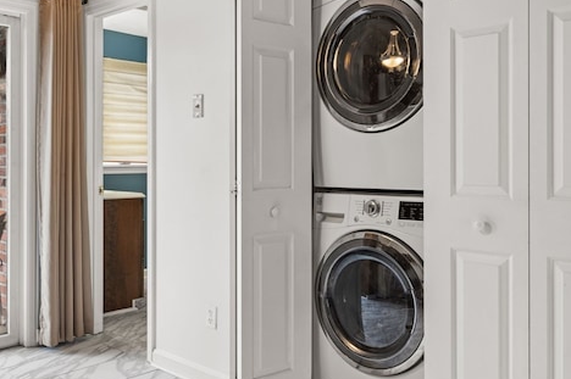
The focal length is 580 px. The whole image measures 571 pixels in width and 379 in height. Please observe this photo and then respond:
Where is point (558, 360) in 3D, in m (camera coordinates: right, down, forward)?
(0.85, 0.53, 1.85)

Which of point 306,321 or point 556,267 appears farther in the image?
point 306,321

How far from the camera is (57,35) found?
3.59 metres

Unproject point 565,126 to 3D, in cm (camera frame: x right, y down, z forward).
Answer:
(86, -20, 181)

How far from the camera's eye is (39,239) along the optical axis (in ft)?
12.1

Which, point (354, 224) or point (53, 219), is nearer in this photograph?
point (354, 224)

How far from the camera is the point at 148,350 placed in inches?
133

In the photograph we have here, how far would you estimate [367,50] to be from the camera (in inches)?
97.9

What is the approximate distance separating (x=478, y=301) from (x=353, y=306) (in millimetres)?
692

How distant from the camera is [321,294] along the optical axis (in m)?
2.68

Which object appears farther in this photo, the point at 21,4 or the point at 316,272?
the point at 21,4

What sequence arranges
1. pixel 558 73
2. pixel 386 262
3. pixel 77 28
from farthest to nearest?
pixel 77 28, pixel 386 262, pixel 558 73

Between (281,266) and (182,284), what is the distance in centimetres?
91

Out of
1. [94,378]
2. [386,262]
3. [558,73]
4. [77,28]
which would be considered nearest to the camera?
[558,73]

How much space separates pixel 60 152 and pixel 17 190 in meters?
0.39

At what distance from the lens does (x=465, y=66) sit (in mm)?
2005

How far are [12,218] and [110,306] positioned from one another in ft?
3.57

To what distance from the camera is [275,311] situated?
2.54 m

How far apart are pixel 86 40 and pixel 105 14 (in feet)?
0.79

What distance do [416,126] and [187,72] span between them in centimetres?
140

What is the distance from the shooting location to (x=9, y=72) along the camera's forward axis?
3.64 meters

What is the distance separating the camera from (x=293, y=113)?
8.47 ft

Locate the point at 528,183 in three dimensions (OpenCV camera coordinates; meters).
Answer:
(0.78, -0.02, 1.89)
